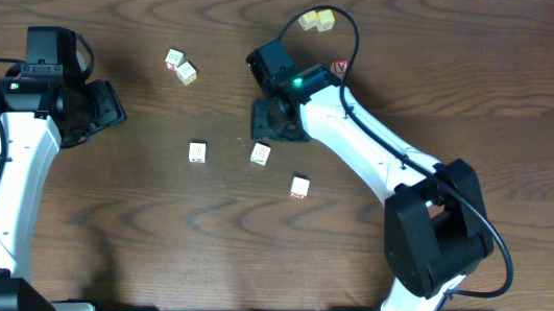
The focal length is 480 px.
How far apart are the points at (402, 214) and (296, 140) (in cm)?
35.6
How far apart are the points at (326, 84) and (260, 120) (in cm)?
20.2
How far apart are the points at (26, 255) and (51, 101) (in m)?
0.164
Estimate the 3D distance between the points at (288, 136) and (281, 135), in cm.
1.2
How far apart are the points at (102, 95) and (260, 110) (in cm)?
25.9
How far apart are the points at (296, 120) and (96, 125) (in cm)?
29.1
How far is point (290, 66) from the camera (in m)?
0.682
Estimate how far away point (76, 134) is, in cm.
70.2
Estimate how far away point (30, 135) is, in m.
0.489
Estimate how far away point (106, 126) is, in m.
0.706
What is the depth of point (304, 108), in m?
0.595
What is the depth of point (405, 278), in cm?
51.1
